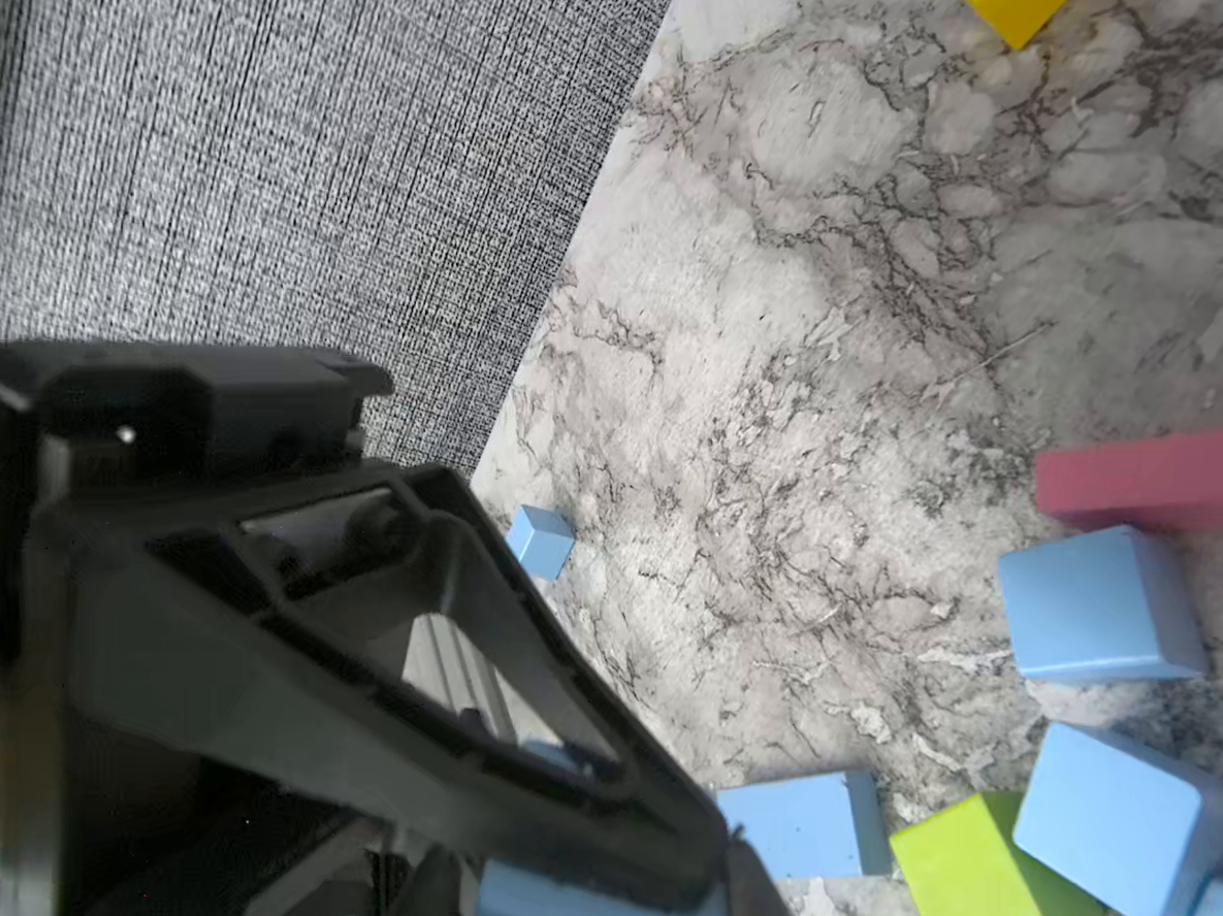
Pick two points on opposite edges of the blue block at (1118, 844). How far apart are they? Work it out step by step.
True size ~ 3.3 cm
Edges: (1096, 898), (1157, 753)
Size in the image = sqrt((1157 - 1096)**2 + (898 - 753)**2) = 157 px
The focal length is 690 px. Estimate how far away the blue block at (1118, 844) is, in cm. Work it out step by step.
Distance from the camera = focal length * true size / size in the image = 690 * 3.3 / 157 = 14.5 cm
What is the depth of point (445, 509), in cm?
13.4
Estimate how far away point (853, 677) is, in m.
0.250
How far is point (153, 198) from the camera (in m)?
0.484
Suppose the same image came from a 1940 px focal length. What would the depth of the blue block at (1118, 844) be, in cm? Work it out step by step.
Distance from the camera = focal length * true size / size in the image = 1940 * 3.3 / 157 = 40.8 cm
